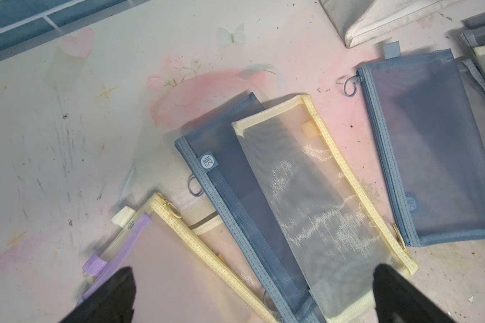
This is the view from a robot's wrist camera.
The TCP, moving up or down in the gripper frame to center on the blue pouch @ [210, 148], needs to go 0.068 meters down.
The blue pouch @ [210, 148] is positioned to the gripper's left.
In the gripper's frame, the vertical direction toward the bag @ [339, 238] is down.
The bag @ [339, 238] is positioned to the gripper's right.
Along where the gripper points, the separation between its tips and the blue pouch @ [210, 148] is 0.202 meters.
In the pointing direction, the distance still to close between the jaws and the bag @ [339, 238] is 0.134 meters.
